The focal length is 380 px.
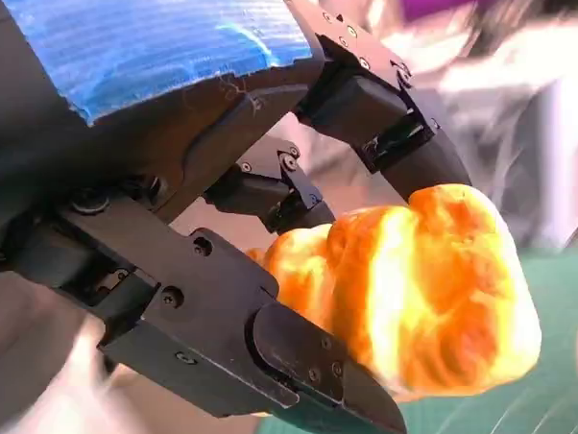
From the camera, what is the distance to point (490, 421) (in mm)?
270

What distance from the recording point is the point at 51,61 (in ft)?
0.17

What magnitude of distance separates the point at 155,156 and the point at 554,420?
1.056 ft

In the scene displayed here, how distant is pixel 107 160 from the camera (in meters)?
0.06

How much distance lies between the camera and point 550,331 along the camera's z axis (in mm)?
321

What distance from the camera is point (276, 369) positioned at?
7.1 centimetres

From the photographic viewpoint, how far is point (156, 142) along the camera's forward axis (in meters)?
0.06

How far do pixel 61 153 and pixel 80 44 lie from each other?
16 mm

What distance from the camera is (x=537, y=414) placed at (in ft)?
0.87

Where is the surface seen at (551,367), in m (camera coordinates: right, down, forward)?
(0.209, 0.119, 0.292)

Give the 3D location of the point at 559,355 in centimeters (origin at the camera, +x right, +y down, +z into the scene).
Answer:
(22.0, 11.3, 29.9)

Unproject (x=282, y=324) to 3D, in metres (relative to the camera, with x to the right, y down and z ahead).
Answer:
(-0.001, 0.022, 0.076)

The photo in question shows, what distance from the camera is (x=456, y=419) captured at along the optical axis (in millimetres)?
278

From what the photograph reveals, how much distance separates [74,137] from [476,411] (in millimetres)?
324

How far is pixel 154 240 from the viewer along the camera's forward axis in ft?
0.22
